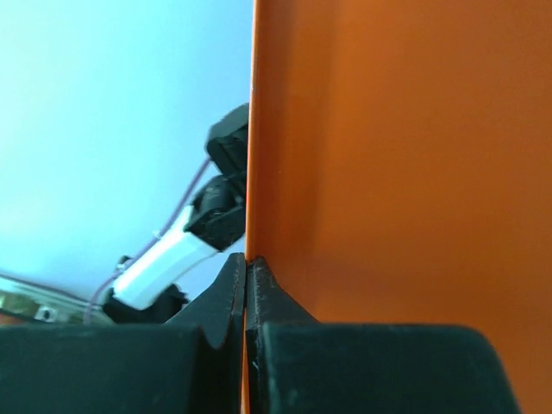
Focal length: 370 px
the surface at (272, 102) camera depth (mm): 141
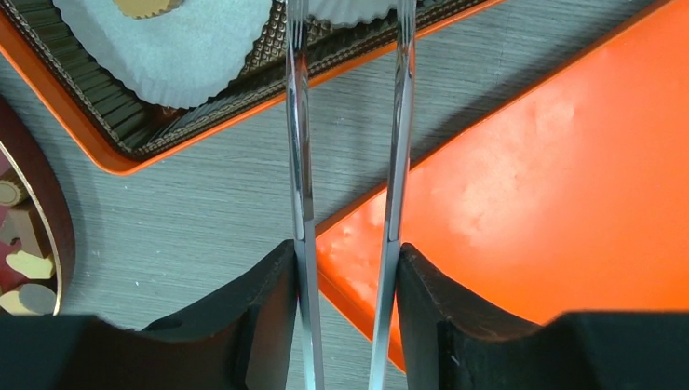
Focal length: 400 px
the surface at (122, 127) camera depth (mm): 186
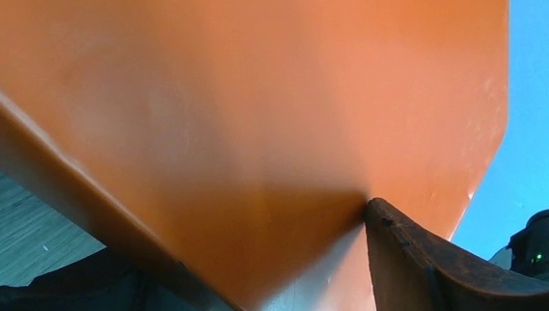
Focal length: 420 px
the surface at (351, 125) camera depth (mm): 123
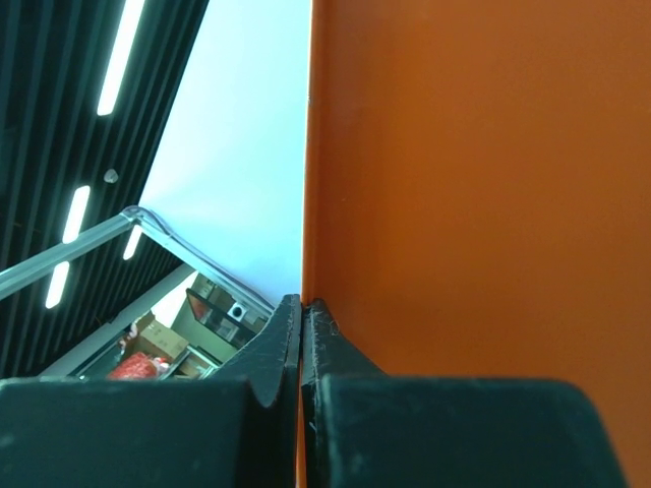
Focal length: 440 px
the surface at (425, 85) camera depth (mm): 144
